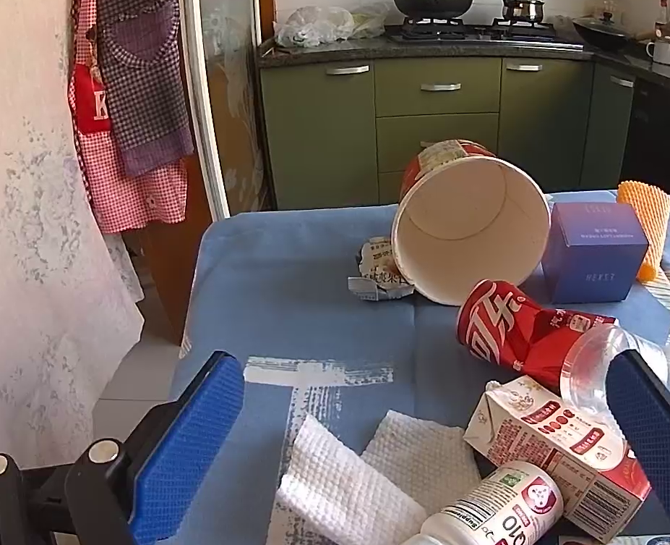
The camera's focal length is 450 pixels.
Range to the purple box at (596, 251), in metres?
Approximately 0.308 metres.
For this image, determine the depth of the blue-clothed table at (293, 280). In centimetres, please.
The camera is 43.1 centimetres from the blue-clothed table at (293, 280).
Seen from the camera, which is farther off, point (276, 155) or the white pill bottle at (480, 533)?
My answer is point (276, 155).
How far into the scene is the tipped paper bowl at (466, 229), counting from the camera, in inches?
It's roughly 16.3 inches from the lens.
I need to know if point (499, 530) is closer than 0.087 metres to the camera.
no
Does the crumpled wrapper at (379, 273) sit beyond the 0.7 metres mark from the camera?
no
